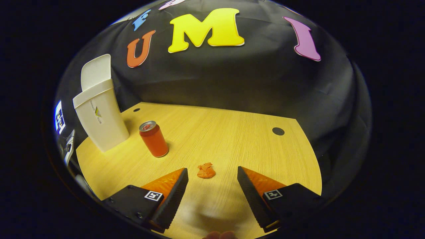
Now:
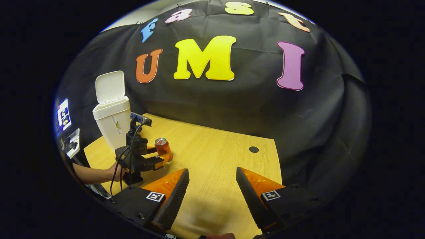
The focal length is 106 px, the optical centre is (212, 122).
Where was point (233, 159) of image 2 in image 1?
[255, 144]
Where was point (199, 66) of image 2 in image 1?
[199, 35]
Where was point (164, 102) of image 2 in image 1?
[159, 83]
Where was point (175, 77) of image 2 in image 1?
[170, 50]
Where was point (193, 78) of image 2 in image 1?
[192, 49]
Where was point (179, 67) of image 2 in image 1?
[174, 40]
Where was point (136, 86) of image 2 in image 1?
[127, 73]
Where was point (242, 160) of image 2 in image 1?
[267, 144]
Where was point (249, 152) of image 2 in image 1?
[273, 135]
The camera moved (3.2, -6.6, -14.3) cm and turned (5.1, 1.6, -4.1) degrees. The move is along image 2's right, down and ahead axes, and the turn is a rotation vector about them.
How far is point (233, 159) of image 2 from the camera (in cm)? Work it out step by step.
Match in image 1: (255, 144)
Lens distortion: too large to triangulate
Depth by eye ~ 45.7 cm
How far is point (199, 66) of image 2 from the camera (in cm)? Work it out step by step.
Match in image 1: (199, 35)
Lens distortion: too large to triangulate
Depth by eye ~ 47.3 cm
